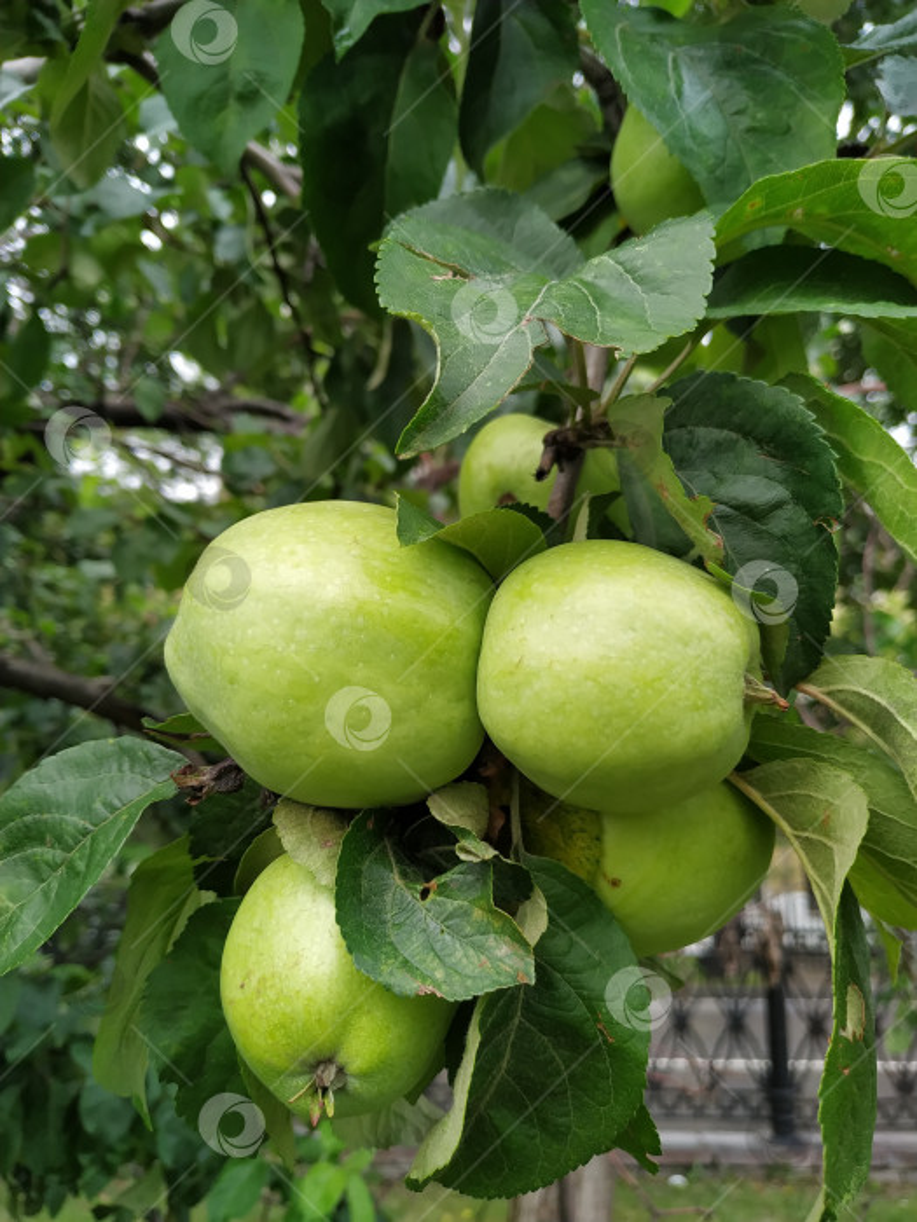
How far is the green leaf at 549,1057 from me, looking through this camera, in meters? 0.355 meters from the camera.
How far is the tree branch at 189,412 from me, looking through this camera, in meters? 1.225 meters from the camera.
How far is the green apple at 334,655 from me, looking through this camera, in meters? 0.339 meters from the camera.
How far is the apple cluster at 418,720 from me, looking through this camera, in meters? 0.342 meters from the camera.
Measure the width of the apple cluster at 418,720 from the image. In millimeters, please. Somewhere near 127 millimeters.
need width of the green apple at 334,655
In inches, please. Best guess: 2.8 inches.
